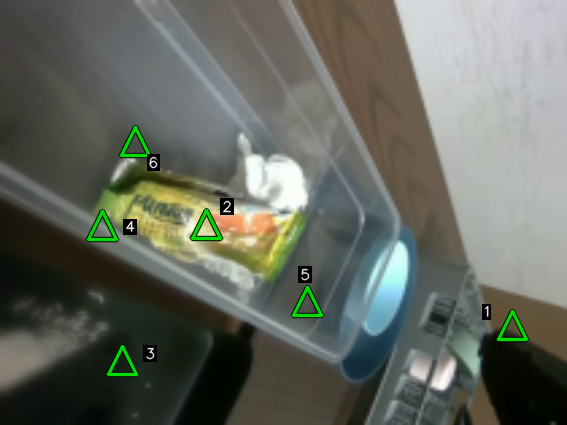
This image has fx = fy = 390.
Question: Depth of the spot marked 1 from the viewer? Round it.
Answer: 100 centimeters

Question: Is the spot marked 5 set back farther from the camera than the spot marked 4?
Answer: Yep

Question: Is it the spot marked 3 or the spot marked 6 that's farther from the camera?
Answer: The spot marked 6

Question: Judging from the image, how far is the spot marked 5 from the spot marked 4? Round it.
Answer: 19 centimeters

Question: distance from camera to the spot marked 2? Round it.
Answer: 26 centimeters

